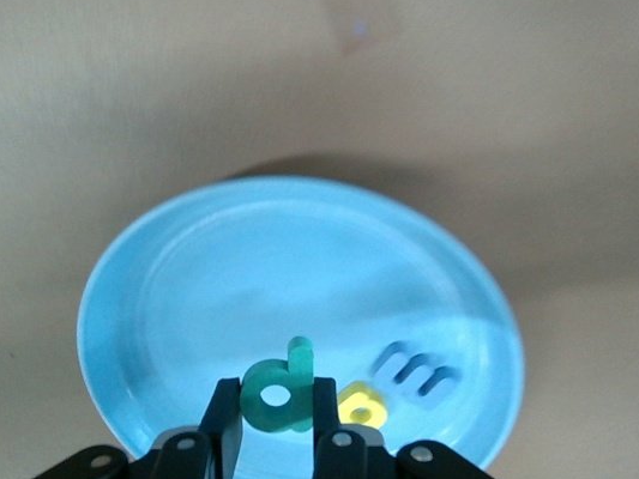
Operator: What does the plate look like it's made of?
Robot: Probably plastic.
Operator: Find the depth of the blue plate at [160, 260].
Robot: about 0.204 m
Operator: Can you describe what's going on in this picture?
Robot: A black gripper is reaching over a round blue plate on a plain, pale surface. A green piece shaped like a letter d is between its jaws, with a yellow piece and a blue wavy piece nearby. The plate casts a soft shadow behind it.
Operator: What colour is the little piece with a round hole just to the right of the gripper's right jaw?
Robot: It is yellow.
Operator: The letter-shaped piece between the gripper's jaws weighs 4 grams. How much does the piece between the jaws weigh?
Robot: 4 grams.
